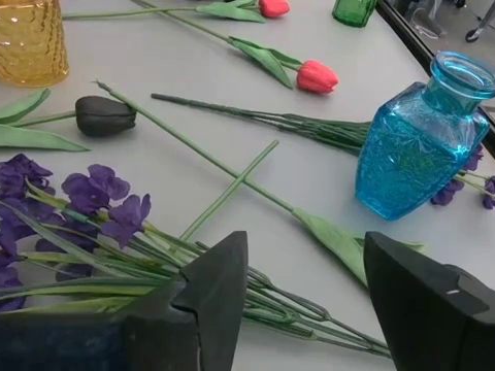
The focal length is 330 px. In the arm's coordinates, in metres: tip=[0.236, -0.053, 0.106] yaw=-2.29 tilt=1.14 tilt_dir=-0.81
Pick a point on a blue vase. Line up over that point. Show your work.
Blue vase: pixel (422, 139)
Where the gripper would land: (260, 353)
Error right in the picture ≈ 0.089 m
Error up in the picture ≈ 0.109 m
Picture right, in the arm's axes = (cos(yaw), sin(yaw)) = (cos(-2.29), sin(-2.29)) = (-0.659, -0.752)
Picture up, in the arm's axes = (-sin(yaw), cos(yaw)) = (0.752, -0.659)
Move = error right * picture right + error up * picture up = 0.089 * (-0.659, -0.752) + 0.109 * (0.752, -0.659) = (0.023, -0.139) m
New position = tip + move = (0.236, -0.053) + (0.023, -0.139) = (0.259, -0.192) m
Distance to move = sqrt(0.023^2 + (-0.139)^2) = 0.141 m
Lined up already (within 0.02 m)? 0.141 >= 0.02, so no
